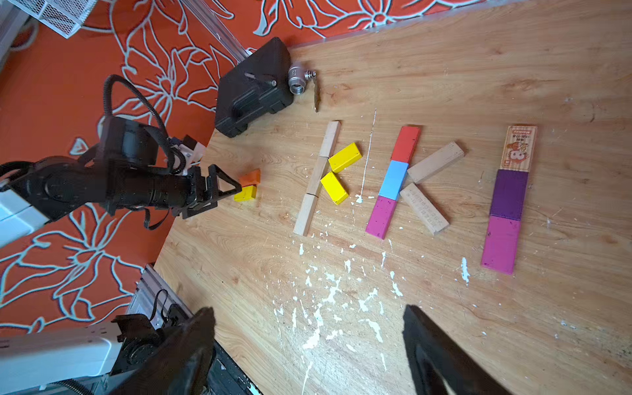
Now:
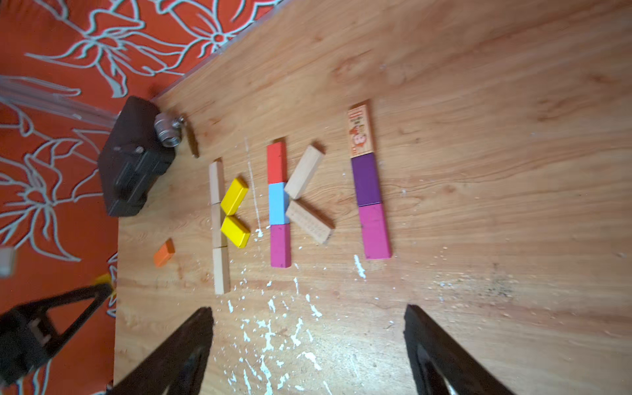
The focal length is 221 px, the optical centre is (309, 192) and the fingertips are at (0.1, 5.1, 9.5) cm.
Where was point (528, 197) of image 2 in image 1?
out of view
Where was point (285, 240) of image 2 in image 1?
[390, 214]
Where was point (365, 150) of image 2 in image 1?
[520, 168]
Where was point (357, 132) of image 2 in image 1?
[517, 148]
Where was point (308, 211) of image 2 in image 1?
[427, 198]
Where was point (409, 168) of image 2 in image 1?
[564, 202]
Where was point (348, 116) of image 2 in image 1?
[510, 130]
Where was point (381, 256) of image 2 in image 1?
[500, 270]
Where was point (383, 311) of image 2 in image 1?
[477, 319]
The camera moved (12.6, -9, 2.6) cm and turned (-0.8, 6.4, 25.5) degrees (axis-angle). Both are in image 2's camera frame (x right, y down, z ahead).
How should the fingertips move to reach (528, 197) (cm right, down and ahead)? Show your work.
Match in image 1: out of view, so can't triangulate
Depth by eye ≈ 21.0 cm
Right of the camera = (x − centre x) × depth ÷ focal length = (528 − 309) × 21.0 ÷ 221 = 20.8 cm
Down from the camera = (y − centre y) × depth ÷ focal length = (197 − 192) × 21.0 ÷ 221 = 0.5 cm
From the fingertips = (right, down, depth) − fingertips = (20.8, 0.5, 21.0) − (0.1, 5.1, 9.5) = (20.7, -4.6, 11.5) cm
Would the fingertips close on that exact spot? no
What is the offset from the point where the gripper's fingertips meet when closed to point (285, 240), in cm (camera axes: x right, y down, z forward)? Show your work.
Match in image 1: (390, 214)
Lens distortion: small
With the camera's turn undone = (390, 214) rotated by (0.8, -6.4, -25.5) degrees = (365, 180)
Shift in x = 365 − 285 = 80 px
Pixels from centre = 365 − 309 = 56 px
Depth = (focal length × move right − pixels from centre × move ahead) ÷ shift = (221 × 12.6 − 56 × 2.6) ÷ 80 = (2784.6 − 145.6) ÷ 80 = 2639 ÷ 80 = 33.0 cm
Right of the camera ≈ -3.6 cm
Down from the camera ≈ 6.6 cm
From the fingertips = (right, down, depth) − fingertips = (-3.6, 6.6, 33.0) − (0.1, 5.1, 9.5) = (-3.7, 1.5, 23.5) cm
Would the fingertips close on that exact spot? no
